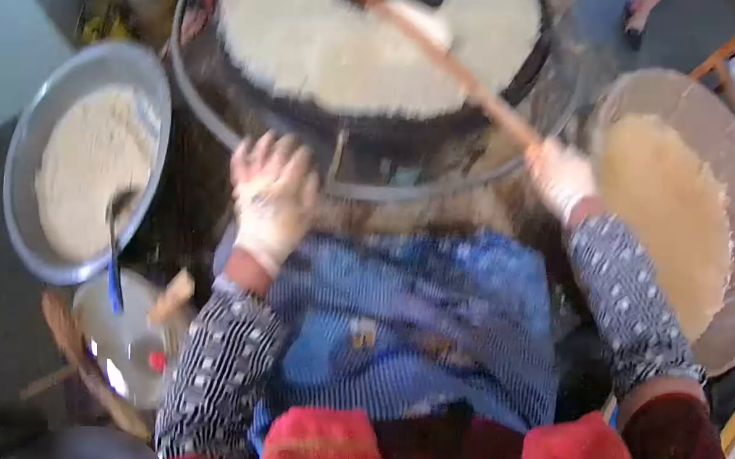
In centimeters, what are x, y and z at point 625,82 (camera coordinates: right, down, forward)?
(57.6, -32.1, 66.0)

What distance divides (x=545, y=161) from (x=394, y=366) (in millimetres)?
340

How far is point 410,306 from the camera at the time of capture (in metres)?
0.548

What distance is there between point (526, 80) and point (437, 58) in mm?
157

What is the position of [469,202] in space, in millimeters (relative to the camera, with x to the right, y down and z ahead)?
(289, -76, 1046)

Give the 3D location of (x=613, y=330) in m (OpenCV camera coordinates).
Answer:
(0.260, 0.119, 0.339)

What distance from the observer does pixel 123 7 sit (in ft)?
2.939

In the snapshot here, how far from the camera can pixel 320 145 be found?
53.9cm

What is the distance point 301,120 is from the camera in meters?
0.532

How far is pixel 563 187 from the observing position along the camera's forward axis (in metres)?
0.447

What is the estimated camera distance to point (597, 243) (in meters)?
0.385

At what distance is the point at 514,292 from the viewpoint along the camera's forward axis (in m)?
0.587

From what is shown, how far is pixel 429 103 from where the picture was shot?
1.694 feet

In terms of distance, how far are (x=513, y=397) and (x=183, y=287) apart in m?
0.448

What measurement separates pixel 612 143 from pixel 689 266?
1.393 feet

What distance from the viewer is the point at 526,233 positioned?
102.3cm
